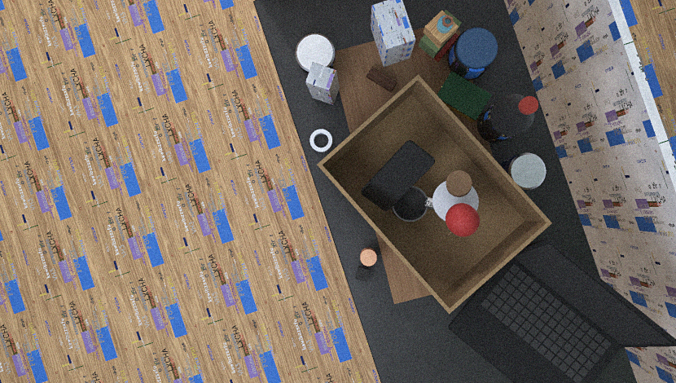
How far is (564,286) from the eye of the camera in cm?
135.7

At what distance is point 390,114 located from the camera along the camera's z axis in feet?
4.747

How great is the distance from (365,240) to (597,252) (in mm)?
834

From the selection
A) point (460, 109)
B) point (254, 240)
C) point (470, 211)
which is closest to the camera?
point (470, 211)

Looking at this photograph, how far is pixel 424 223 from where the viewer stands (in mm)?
1440

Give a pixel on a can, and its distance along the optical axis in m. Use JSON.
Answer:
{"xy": [314, 51], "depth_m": 1.423}

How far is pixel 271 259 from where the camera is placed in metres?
2.100

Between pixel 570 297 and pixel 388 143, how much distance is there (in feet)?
1.625

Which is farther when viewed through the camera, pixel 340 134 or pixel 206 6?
pixel 206 6

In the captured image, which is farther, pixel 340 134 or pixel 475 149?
pixel 340 134

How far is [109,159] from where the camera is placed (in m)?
2.125

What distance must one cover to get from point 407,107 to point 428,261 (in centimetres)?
33.4

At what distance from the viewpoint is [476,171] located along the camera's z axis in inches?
56.61

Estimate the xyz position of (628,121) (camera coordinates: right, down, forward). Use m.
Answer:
(0.620, -0.150, 1.428)

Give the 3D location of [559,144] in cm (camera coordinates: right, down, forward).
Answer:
(64.1, -13.6, 193.6)

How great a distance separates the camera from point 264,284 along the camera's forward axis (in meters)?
2.099

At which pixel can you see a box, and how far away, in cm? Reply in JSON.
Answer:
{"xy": [322, 83], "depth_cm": 126.8}

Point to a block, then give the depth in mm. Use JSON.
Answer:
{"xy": [362, 274], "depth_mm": 1421}

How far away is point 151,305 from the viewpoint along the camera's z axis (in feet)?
6.925

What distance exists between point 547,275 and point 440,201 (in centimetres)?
27.4
